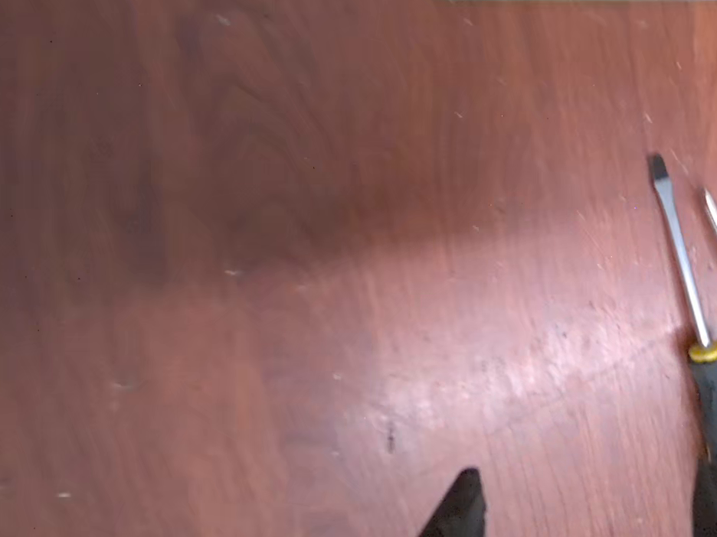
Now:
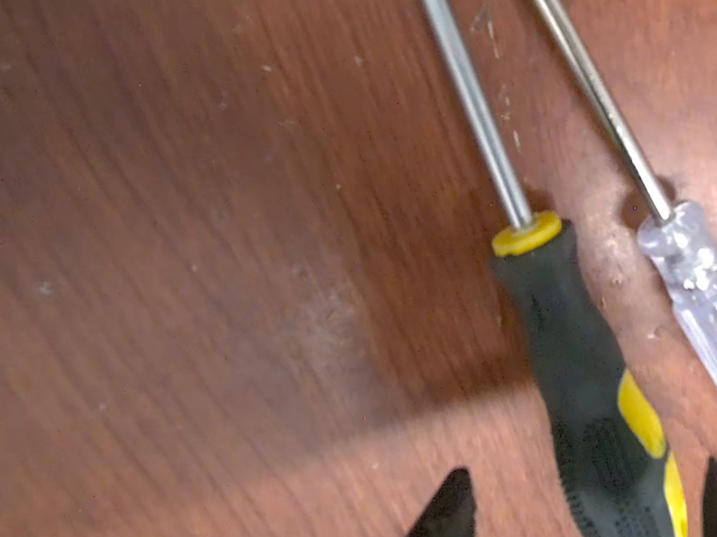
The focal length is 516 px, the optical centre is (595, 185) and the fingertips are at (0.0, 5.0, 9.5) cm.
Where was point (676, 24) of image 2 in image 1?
out of view
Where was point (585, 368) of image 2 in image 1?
out of view
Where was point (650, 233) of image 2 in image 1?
out of view
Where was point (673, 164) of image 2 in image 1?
out of view
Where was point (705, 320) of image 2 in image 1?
out of view
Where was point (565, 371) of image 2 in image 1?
out of view
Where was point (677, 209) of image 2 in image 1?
out of view
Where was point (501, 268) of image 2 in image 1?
[696, 368]
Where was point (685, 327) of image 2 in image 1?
out of view
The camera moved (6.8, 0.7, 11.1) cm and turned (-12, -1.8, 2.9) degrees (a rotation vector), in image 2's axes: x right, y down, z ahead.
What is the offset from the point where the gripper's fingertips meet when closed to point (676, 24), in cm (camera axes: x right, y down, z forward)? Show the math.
Match in image 1: out of view, so can't triangulate
Estimated depth: about 10.8 cm
Right of the camera: about 1.7 cm
Down from the camera: about -3.2 cm
From the fingertips = (right, down, depth) - fingertips = (1.7, -3.2, 10.8) - (0.0, 5.0, 9.5) = (1.7, -8.2, 1.3) cm
Between the fingers? no
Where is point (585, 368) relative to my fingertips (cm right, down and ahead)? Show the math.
Match in image 1: out of view, so can't triangulate
Estimated depth: about 10.4 cm
Right of the camera: about -0.2 cm
Down from the camera: about 3.5 cm
From the fingertips = (right, down, depth) - fingertips = (-0.2, 3.5, 10.4) - (0.0, 5.0, 9.5) = (-0.2, -1.5, 0.9) cm
Between the fingers? maybe
